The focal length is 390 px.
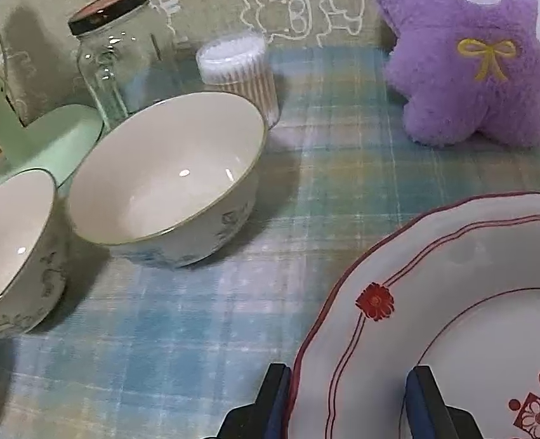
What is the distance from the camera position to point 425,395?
0.295 ft

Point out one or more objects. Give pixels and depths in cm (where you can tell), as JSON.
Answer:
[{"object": "medium bowl", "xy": [1, 248]}, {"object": "white plate", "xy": [533, 288], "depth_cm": 12.3}, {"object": "large bowl", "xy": [166, 173], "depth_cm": 25.7}, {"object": "glass jar", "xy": [121, 45]}, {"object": "purple plush toy", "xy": [470, 33], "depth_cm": 22.4}]

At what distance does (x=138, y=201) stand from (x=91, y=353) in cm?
10.1

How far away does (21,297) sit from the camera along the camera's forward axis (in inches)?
7.49

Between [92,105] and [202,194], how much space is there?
286mm

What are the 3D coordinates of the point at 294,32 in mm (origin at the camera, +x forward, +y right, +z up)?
(382, 17, 199)

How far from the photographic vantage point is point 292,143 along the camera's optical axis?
1.000ft

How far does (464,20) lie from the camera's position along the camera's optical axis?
22.3cm

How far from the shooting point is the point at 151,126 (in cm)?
25.4

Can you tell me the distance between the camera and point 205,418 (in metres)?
0.181

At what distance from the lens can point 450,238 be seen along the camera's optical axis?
126mm

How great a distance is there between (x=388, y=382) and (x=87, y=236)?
0.514 ft

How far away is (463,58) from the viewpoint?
9.09 inches

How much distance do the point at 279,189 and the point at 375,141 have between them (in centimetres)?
8.4

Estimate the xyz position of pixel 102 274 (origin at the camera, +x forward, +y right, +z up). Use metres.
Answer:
(0.261, -0.122, -0.035)

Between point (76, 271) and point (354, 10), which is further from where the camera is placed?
point (354, 10)

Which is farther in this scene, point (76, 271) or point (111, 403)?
point (76, 271)

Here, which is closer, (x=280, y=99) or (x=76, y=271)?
(x=76, y=271)
